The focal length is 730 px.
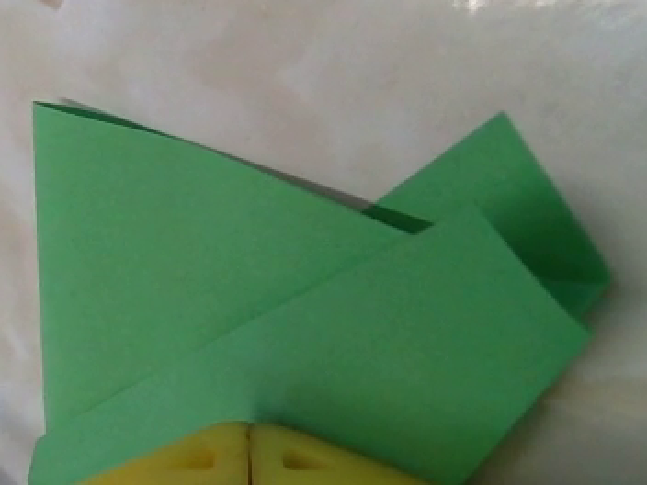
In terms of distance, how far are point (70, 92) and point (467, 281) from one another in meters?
0.07

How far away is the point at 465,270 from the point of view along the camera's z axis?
0.224ft

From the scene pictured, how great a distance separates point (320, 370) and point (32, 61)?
2.62 inches

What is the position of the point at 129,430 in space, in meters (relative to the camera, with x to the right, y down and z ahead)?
(-0.030, 0.029, 0.112)

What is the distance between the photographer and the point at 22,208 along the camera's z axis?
0.395ft

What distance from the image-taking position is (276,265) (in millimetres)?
85

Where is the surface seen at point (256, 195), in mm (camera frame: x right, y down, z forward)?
(-8, -5, 83)

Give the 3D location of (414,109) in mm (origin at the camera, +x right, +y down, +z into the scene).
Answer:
(9, -13, 69)

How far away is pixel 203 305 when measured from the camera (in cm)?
9.5

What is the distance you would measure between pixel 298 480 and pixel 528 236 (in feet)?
0.11

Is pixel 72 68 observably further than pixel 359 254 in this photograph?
Yes

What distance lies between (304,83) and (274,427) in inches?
1.63

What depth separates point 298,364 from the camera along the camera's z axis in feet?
0.28

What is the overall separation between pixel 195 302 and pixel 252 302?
0.01m

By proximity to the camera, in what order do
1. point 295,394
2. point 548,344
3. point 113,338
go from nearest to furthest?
point 548,344, point 295,394, point 113,338

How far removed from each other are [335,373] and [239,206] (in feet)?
0.07

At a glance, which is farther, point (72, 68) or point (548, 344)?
point (72, 68)

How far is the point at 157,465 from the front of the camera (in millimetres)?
78

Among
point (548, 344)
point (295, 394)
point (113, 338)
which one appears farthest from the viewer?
point (113, 338)

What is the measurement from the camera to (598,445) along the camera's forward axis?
68mm

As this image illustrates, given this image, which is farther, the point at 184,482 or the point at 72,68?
the point at 72,68

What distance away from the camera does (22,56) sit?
10.8 cm

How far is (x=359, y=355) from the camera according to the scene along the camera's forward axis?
7.9 cm
